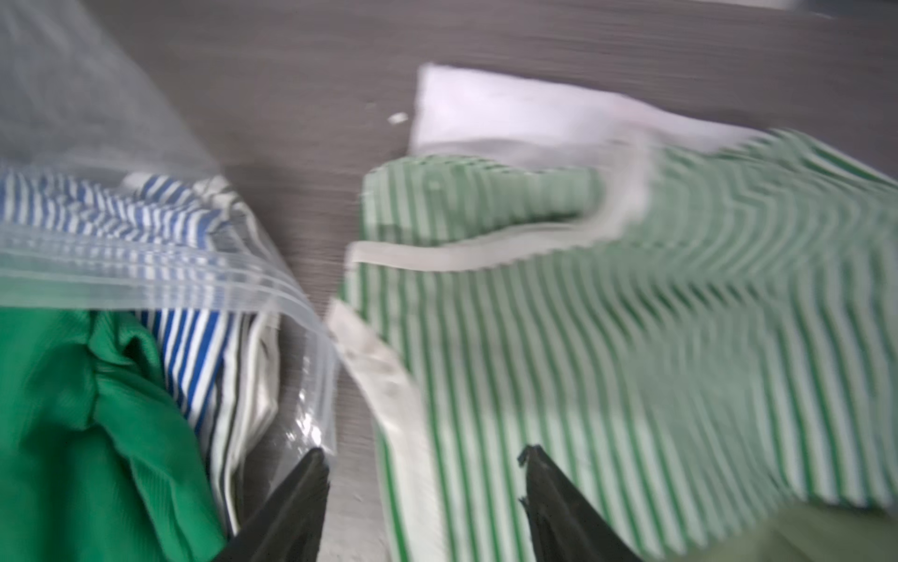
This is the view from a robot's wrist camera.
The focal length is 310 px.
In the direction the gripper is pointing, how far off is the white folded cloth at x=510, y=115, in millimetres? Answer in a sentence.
Along the tool axis, the white folded cloth at x=510, y=115 sits beyond the tool tip by 146 mm.
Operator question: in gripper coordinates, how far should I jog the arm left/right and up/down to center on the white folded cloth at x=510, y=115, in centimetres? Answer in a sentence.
To line the gripper up with the white folded cloth at x=510, y=115 in its own frame, it should move 4.1 cm to the right and 8.7 cm up.
